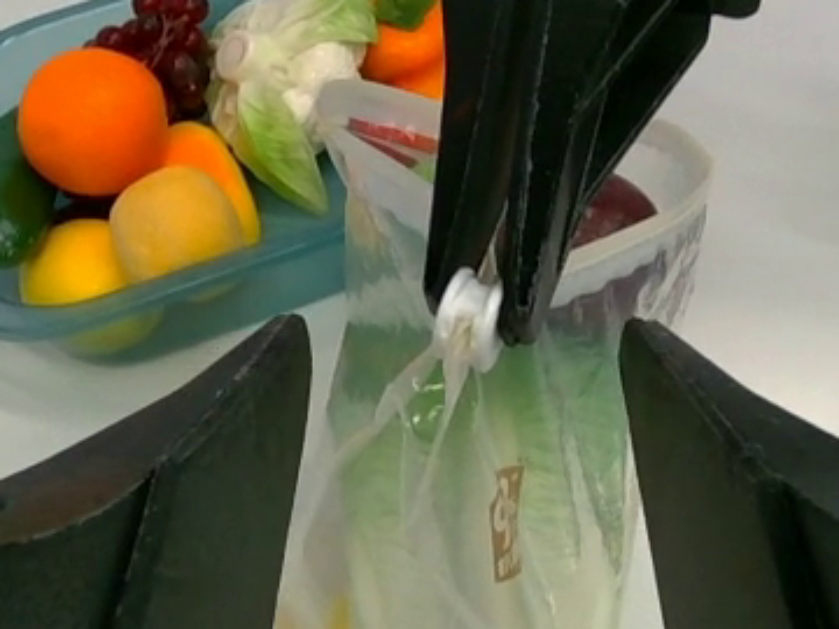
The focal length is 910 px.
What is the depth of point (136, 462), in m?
0.087
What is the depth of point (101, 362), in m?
0.498
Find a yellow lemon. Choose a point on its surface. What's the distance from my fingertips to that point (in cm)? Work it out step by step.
Where the fingertips would meet: at (471, 345), depth: about 14.9 cm
Yellow lemon: at (171, 217), depth: about 43.1 cm
Forward = object depth - fingertip depth = 43.1 - 14.9 = 28.2 cm
Right of the fingertips: about -14.6 cm
Down from the fingertips: about -2.4 cm
Total distance = sqrt(forward^2 + right^2 + down^2) = sqrt(28.2^2 + (-14.6)^2 + (-2.4)^2) = 31.8 cm
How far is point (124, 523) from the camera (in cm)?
7.3
